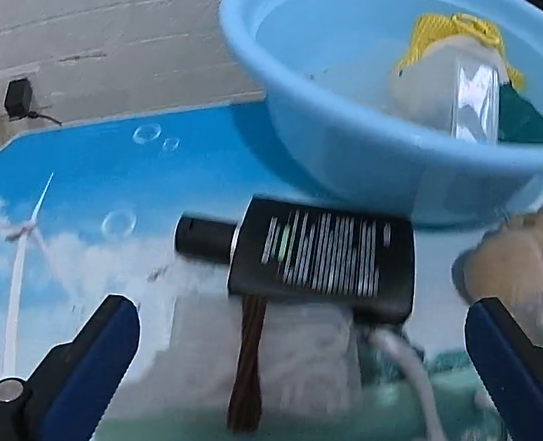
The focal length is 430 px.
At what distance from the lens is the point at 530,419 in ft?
0.23

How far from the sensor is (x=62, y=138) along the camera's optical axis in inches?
11.55

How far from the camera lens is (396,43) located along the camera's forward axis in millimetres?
329

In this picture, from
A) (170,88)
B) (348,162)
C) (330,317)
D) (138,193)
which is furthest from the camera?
(170,88)

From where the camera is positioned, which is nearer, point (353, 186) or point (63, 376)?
point (63, 376)

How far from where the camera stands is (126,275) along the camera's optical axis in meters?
0.22

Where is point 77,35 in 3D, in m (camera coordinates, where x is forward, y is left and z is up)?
(0.648, 0.346, 0.313)

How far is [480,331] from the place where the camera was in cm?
10.0

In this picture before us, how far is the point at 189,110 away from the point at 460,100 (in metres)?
0.20

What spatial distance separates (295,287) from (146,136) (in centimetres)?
16.6

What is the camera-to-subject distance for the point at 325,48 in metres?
0.32

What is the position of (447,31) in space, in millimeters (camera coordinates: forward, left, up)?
(259, -122, 130)

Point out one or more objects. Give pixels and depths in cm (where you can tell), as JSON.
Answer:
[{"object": "white cord", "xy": [428, 406]}, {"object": "small printed table", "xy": [74, 202], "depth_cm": 25.5}, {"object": "black flat bottle", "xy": [319, 259], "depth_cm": 20.6}, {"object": "light blue basin", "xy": [438, 174]}, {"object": "yellow-haired doll", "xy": [445, 41]}]

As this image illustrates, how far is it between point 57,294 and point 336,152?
16.9 cm

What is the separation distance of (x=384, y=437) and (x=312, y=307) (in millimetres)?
70

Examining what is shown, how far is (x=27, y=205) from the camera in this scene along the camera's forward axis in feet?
0.83

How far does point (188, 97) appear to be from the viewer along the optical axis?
0.82 metres

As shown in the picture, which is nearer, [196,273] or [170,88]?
[196,273]
